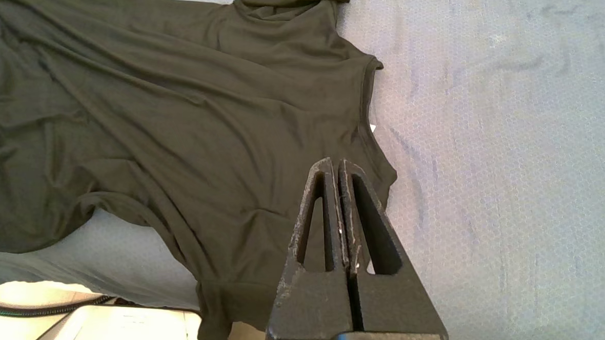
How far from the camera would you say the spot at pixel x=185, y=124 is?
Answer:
roughly 43.8 cm
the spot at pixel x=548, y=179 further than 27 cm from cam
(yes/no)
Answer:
yes
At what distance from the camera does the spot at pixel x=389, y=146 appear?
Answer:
roughly 43.2 cm
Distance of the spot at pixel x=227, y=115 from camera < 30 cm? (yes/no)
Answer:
no
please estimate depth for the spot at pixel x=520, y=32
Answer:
roughly 51.1 cm
